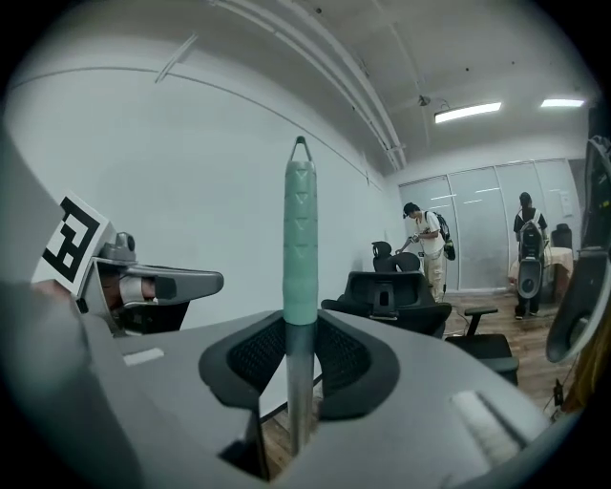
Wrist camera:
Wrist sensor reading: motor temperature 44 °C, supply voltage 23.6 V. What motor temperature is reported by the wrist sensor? 44 °C
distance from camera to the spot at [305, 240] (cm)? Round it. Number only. 10
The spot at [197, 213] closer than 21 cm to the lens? no
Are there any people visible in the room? Yes, people are visible in the background.
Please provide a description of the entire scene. A green handle with a loop at its top and a metallic pole below stands upright between the dark pads of a gripper. Behind it are a pale wall, several dark office chairs and two people standing on a wood-look floor. Frosted or pale panels line the far side of the room, and bright lights are fixed overhead.
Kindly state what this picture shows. The picture shows a wide-angle view from a gripper around an upright pole with a green handle, in an office-like room with chairs and people in the background.
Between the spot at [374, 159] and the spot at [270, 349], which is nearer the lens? spot at [270, 349]
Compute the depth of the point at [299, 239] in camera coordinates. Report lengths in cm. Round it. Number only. 10
